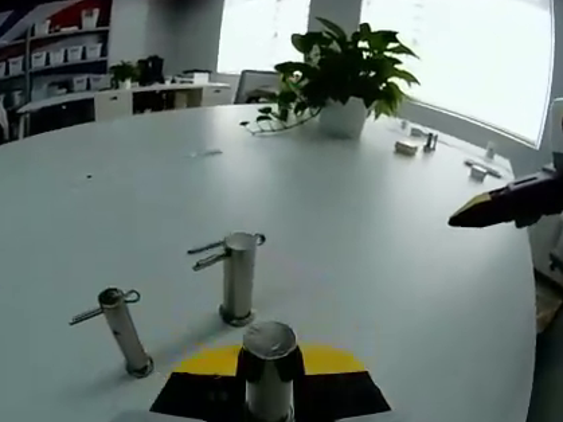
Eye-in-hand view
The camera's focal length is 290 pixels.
[request] What's the depth of the spot at (294, 163) in this frame, in cm? No need to be exact. Tell me briefly.
[reply] Close to 52 cm.
[request] Length of the straight line joining the spot at (188, 339) and the spot at (294, 163), in cm? No need to be exact. Answer in a sentence.
[reply] That's roughly 41 cm.
[request] What's the distance to the spot at (255, 18) from the camera position, in cm? No need to be exact. Tell me briefly.
[reply] Approximately 309 cm.
[request] Please estimate how far the spot at (93, 140) lies from the spot at (152, 32). Measure in cm. No need to be exact. Tell me briefly.
[reply] Around 507 cm.
